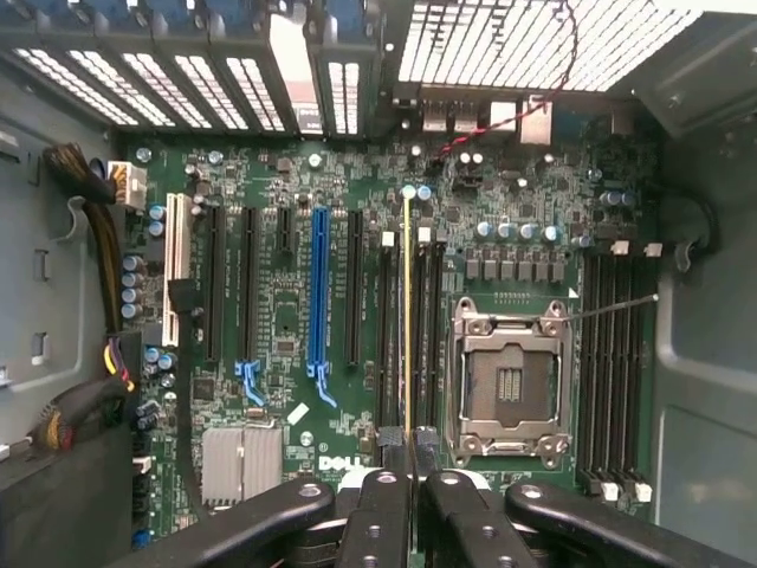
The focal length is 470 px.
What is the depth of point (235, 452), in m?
0.27
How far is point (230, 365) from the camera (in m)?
0.28
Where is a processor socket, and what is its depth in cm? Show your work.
Location: (511, 361)
Endpoints: (506, 454), (512, 314)
Size in pixels = sqrt((512 - 506)**2 + (454 - 314)**2) = 140 px
True size ~ 8.4 cm
Distance = focal length * true size / size in pixels = 470 * 8.4 / 140 = 28.2 cm
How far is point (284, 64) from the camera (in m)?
0.19
